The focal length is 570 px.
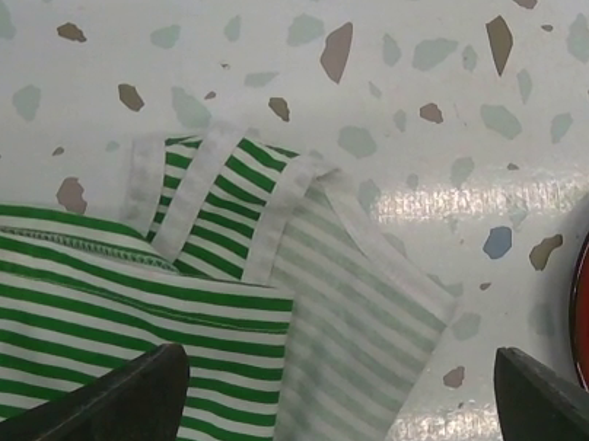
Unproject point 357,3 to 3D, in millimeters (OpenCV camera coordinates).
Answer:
(29, -98, 262)

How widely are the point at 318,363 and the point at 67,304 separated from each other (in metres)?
0.106

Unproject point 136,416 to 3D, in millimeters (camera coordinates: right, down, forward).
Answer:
(-32, 40, 117)

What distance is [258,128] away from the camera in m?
0.260

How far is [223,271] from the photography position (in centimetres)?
25.1

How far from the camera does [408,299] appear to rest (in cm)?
22.9

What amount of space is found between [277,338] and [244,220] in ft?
0.169

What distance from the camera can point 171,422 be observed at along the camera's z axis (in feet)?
0.453

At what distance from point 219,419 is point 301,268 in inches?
2.82

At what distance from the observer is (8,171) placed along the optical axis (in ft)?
0.873

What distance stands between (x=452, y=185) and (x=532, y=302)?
0.064 meters

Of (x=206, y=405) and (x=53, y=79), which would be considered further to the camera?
(x=53, y=79)

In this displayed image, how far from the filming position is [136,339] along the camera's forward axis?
238 mm

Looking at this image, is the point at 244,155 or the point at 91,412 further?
the point at 244,155

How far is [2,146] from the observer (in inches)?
10.52

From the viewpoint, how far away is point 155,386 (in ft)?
0.417

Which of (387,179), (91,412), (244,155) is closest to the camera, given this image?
(91,412)

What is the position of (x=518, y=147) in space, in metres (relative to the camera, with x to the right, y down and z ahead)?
(0.102, -0.033, 0.251)

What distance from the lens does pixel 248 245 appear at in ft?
0.820

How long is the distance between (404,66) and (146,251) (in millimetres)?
138

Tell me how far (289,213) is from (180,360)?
0.106 m

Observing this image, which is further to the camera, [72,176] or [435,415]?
[72,176]

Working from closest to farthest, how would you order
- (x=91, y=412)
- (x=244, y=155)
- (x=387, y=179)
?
(x=91, y=412), (x=244, y=155), (x=387, y=179)
